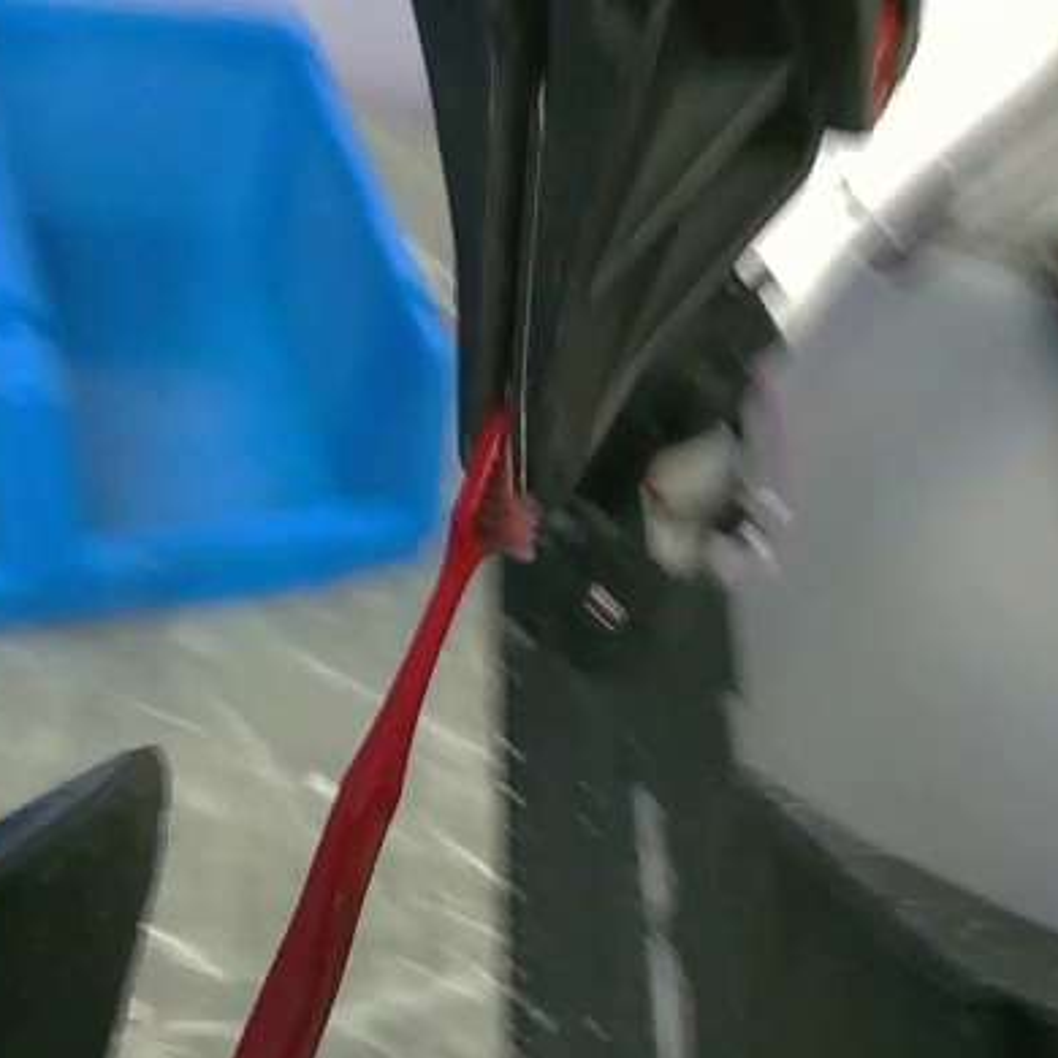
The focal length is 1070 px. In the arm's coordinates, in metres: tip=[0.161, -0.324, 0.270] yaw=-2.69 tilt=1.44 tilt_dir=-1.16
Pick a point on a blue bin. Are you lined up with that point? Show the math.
Blue bin: pixel (28, 313)
Spot straight below the gripper: (368, 884)
Offset right in the image ~ -0.106 m
Offset up in the image ~ 0.204 m
Image right, in the arm's axes = (cos(yaw), sin(yaw)) = (cos(-2.69), sin(-2.69)) = (-0.900, -0.436)
Image up, in the arm's axes = (-sin(yaw), cos(yaw)) = (0.436, -0.900)
Move = offset right * image right + offset up * image up = -0.106 * (-0.900, -0.436) + 0.204 * (0.436, -0.900) = (0.184, -0.137) m
Target = tip + move = (0.161, -0.324) + (0.184, -0.137) = (0.345, -0.461) m
Distance to move = sqrt(0.184**2 + (-0.137)**2) = 0.229 m
Lined up (within 0.02 m)? 0.229 >= 0.02, so no
